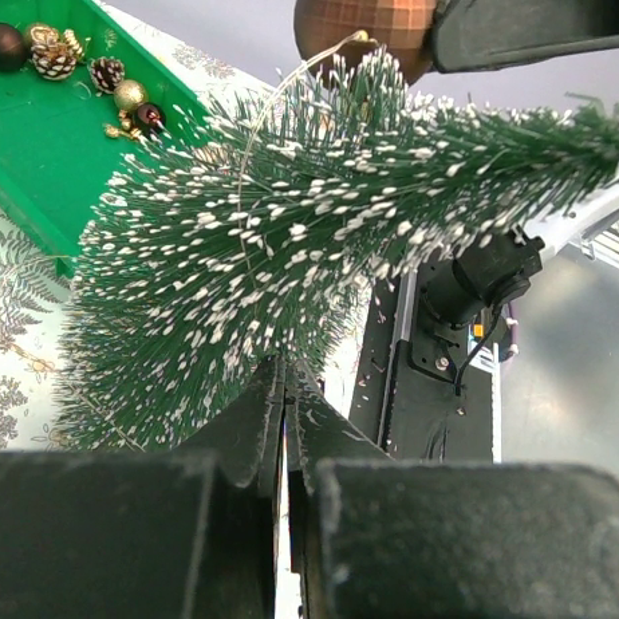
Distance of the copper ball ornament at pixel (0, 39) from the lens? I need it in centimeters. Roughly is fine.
approx. 54 cm
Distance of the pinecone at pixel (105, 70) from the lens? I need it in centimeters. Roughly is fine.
approx. 59 cm
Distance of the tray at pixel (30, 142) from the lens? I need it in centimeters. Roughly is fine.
approx. 53 cm
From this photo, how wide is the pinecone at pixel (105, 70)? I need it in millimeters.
approx. 38 mm
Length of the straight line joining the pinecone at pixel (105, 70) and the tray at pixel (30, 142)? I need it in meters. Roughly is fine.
approx. 0.13 m
